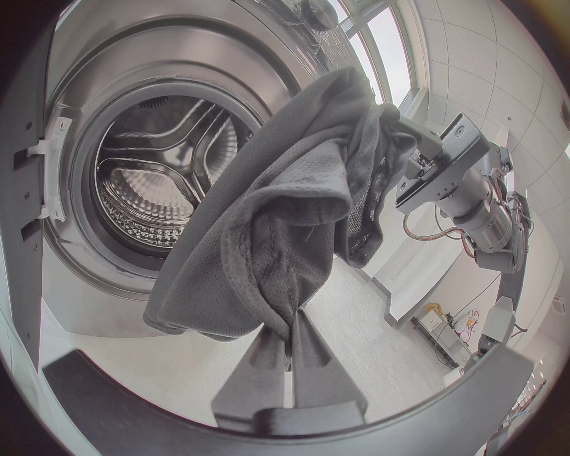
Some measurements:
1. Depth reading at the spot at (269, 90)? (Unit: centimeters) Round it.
16 cm
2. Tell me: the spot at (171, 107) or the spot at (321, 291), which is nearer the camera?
the spot at (171, 107)
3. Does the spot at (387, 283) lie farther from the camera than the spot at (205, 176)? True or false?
true
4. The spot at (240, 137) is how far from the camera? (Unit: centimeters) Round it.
45 cm
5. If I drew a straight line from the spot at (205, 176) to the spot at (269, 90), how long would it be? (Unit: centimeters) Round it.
37 cm
